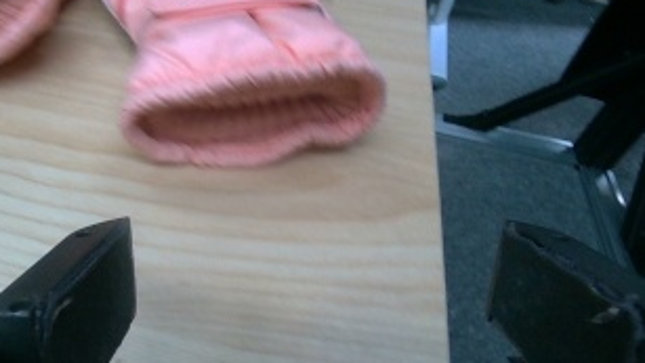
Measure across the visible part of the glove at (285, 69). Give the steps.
True size: about 8.7 cm
Edges: (133, 69), (377, 69)
Size in pixels = 377 - 133 = 244 px
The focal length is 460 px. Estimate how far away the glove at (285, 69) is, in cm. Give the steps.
Depth = focal length * true size / size in pixels = 460 * 8.7 / 244 = 16.4 cm
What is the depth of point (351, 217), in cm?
17.7
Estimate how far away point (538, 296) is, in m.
0.080
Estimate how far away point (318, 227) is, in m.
0.172
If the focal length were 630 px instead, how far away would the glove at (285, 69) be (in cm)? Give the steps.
Depth = focal length * true size / size in pixels = 630 * 8.7 / 244 = 22.5 cm
